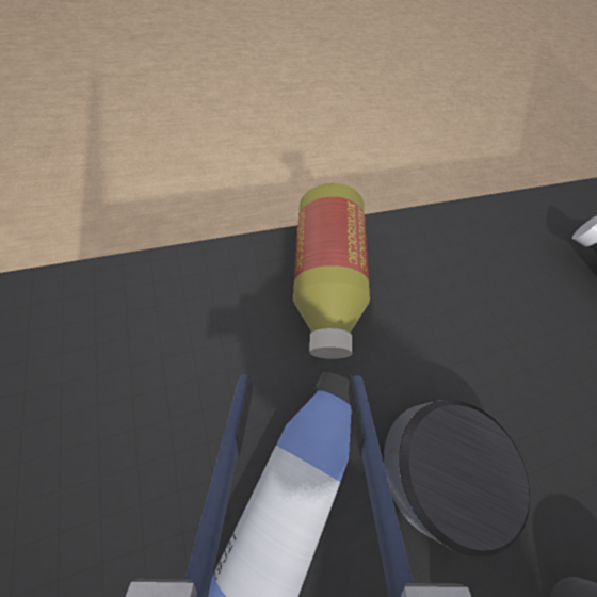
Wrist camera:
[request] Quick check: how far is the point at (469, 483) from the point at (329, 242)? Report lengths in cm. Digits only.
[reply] 17.7
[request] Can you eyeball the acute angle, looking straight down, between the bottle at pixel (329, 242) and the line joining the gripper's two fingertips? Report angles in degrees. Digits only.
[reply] 88
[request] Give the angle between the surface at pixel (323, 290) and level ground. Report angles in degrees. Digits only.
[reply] 39
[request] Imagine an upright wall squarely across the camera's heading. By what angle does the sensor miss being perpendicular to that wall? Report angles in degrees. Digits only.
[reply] 27
